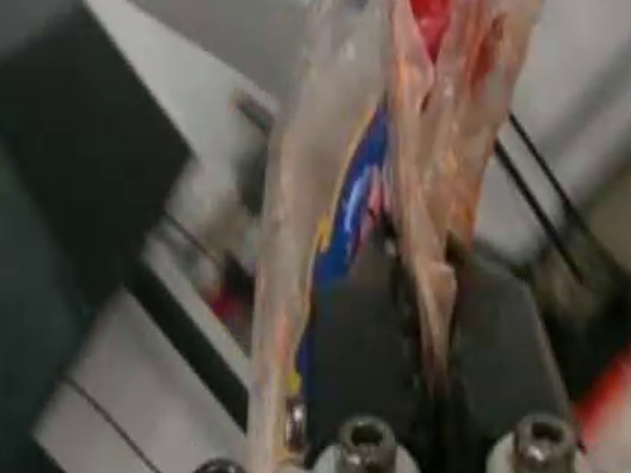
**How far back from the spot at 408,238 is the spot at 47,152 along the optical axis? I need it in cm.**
89.8 cm.

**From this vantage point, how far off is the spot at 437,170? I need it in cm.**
14.3 cm.

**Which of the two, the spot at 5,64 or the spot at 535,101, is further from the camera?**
The spot at 535,101.

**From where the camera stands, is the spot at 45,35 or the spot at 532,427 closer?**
The spot at 532,427.

